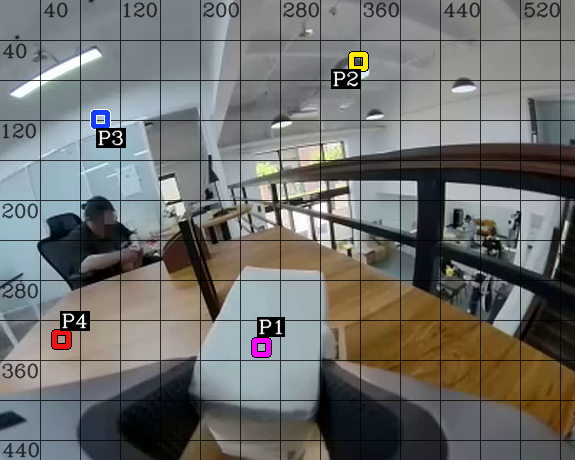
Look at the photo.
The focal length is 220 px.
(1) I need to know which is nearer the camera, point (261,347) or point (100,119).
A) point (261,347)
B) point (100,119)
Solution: A) point (261,347)
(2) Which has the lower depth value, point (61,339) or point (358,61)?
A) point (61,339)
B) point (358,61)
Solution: A) point (61,339)
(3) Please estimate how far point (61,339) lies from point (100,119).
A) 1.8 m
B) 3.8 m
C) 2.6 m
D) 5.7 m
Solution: B) 3.8 m
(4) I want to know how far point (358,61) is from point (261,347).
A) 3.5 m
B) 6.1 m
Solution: A) 3.5 m
